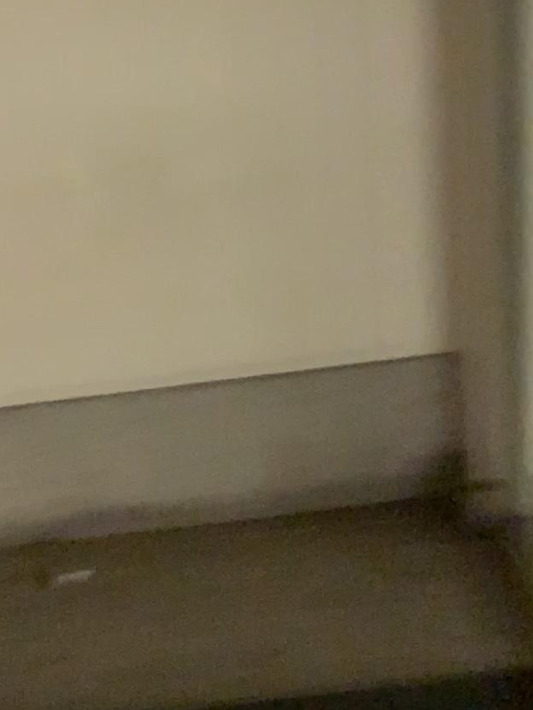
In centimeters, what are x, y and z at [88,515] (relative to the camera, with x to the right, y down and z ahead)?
(-33, 30, 248)

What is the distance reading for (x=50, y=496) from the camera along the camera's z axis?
8.06 ft

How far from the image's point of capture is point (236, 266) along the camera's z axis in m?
2.30

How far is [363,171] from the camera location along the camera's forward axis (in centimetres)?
225

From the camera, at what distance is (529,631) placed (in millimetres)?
2171

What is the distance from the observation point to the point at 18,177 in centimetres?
219

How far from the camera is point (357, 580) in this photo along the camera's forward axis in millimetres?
2334

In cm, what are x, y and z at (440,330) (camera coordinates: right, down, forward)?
(31, -4, 240)

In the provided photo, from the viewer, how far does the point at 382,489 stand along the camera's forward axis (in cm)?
252

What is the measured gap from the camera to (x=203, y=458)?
8.05ft

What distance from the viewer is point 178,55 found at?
6.96ft

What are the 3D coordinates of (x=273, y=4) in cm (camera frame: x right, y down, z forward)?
(1, -55, 210)
